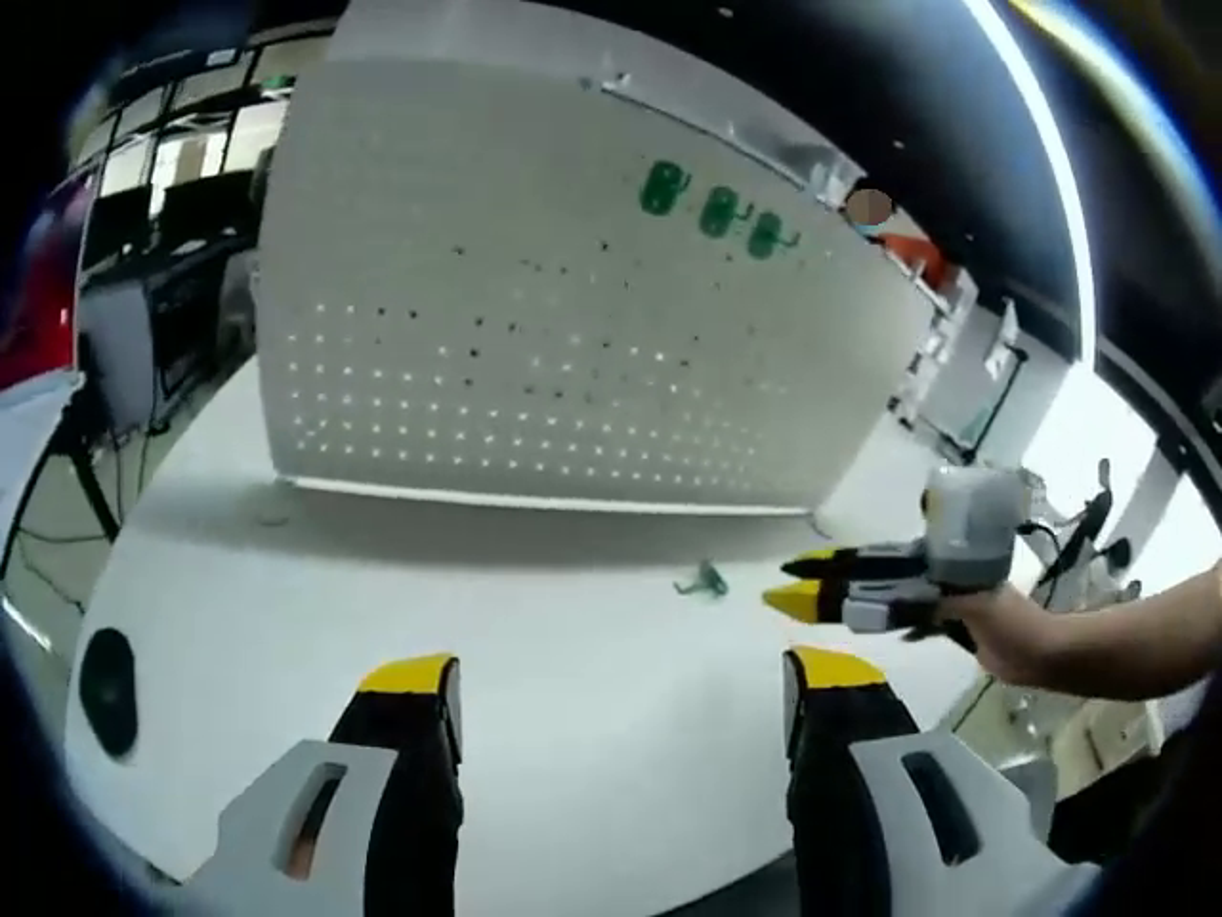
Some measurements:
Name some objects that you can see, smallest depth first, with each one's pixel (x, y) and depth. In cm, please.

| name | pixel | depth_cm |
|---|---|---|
| green plastic hook | [665, 182] | 24.7 |
| white pegboard | [476, 279] | 25.9 |
| green plastic hook | [720, 209] | 26.9 |
| green plastic hook | [766, 235] | 29.2 |
| green plastic hook | [709, 579] | 39.4 |

